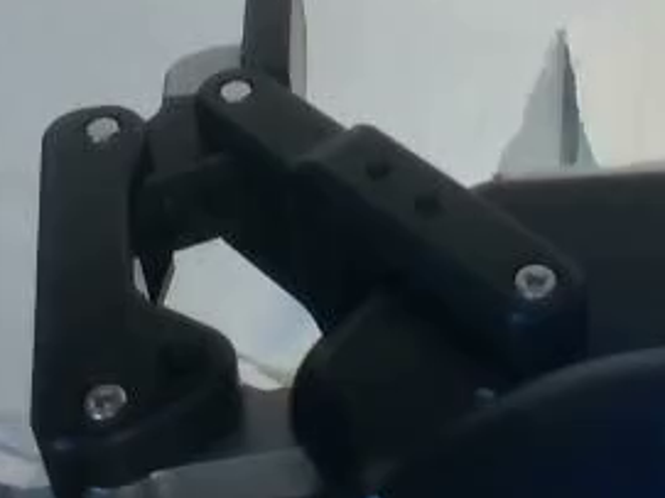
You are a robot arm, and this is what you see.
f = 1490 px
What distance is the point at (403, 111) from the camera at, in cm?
73.2cm
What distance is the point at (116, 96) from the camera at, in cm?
72.9cm
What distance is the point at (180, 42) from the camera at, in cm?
70.0cm
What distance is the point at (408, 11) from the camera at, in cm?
68.2cm
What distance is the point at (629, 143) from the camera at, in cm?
74.3cm
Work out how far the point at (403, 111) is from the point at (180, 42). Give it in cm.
11.5cm
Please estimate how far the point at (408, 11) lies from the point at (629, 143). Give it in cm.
14.1cm
